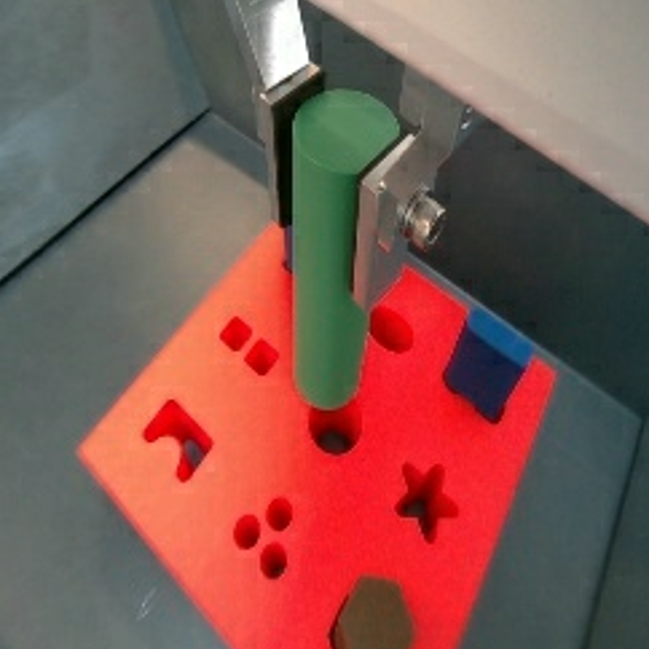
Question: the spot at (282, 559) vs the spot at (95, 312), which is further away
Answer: the spot at (95, 312)

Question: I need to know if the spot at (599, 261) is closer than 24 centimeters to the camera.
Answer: no

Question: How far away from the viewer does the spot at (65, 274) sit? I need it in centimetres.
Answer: roughly 38.4 centimeters

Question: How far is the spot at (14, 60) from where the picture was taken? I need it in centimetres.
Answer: roughly 38.5 centimeters

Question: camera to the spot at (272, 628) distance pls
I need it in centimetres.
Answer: roughly 22.2 centimeters

